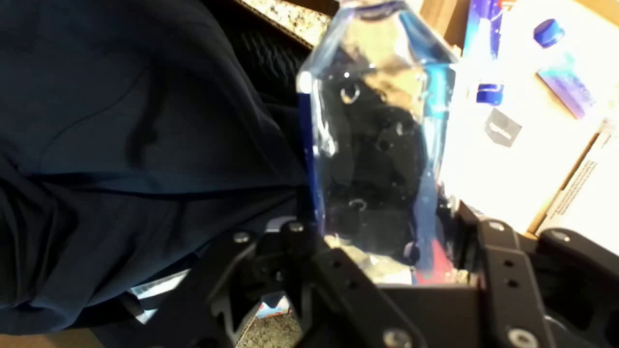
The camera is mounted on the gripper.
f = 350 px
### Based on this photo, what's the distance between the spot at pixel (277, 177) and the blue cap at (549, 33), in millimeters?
Close to 392 millimeters.

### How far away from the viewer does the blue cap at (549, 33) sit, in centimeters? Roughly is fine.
The depth is 44 centimeters.

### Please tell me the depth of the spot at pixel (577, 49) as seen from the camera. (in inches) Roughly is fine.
Around 19 inches.

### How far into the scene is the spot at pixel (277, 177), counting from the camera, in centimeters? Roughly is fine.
Close to 33 centimeters.

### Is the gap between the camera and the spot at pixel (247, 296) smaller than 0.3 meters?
Yes.

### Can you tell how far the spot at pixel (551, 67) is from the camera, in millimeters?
Close to 484 millimeters.

